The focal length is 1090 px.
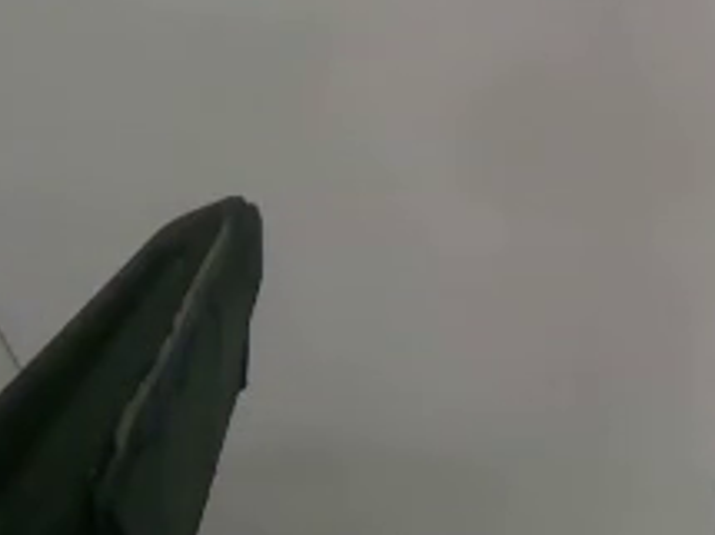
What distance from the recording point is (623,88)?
1.377 feet

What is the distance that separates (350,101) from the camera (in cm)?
45.4

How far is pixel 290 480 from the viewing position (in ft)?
2.211

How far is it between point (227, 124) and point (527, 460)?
0.262 m

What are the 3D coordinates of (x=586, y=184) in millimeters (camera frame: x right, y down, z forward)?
(99, -36, 458)

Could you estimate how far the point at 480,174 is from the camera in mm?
466

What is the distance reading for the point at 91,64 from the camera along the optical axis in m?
0.470

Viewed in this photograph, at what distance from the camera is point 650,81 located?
41.6 cm

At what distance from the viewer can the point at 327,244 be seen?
514mm

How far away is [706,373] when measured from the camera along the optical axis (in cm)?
52.7

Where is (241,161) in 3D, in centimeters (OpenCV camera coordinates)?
(-4.7, -4.6, 48.8)

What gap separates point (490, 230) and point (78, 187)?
0.608 ft

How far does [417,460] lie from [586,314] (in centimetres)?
16.5

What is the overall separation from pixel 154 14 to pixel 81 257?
0.155 m

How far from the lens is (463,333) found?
541mm

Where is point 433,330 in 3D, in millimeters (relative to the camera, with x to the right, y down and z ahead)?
(40, 32, 543)
